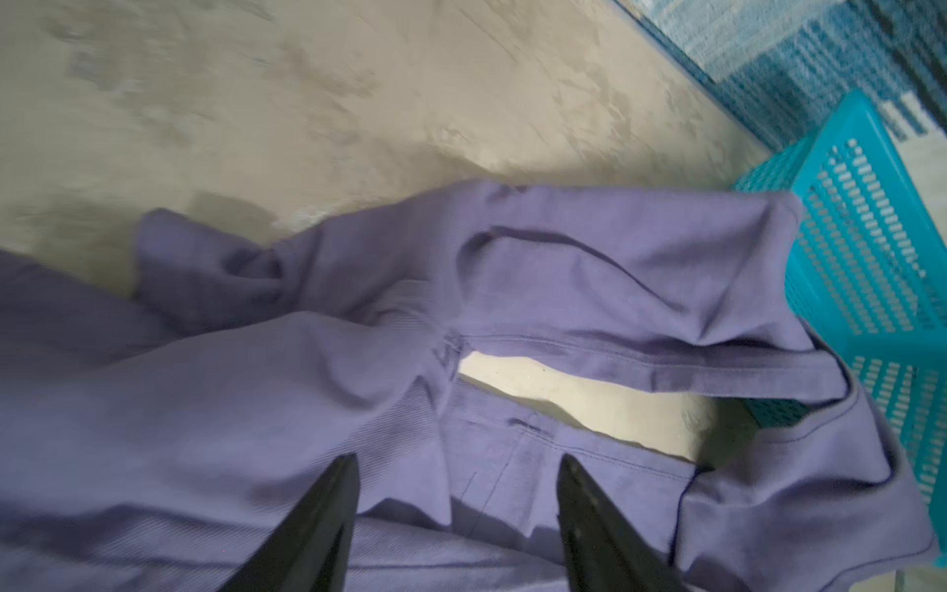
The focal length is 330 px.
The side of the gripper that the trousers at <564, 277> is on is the right.
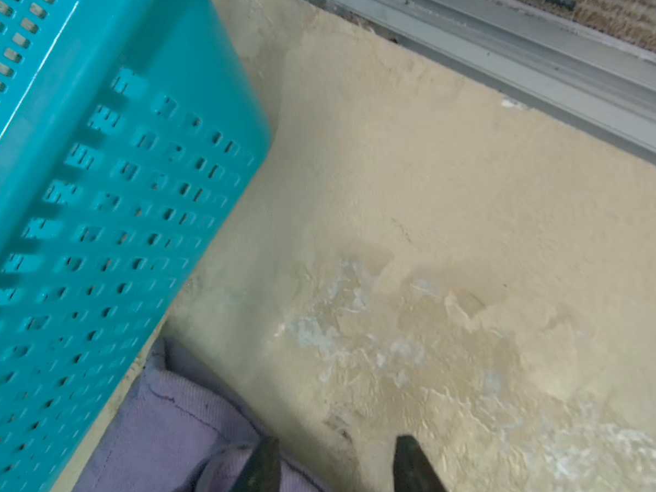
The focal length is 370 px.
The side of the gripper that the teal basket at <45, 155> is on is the left.
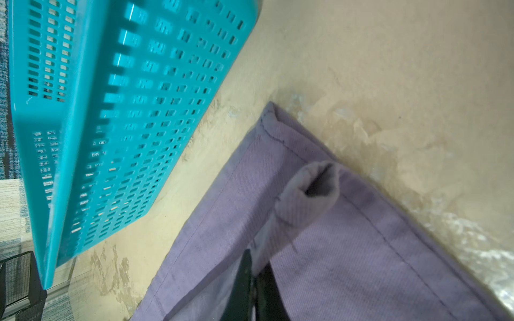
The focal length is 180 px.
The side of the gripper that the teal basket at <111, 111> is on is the left.
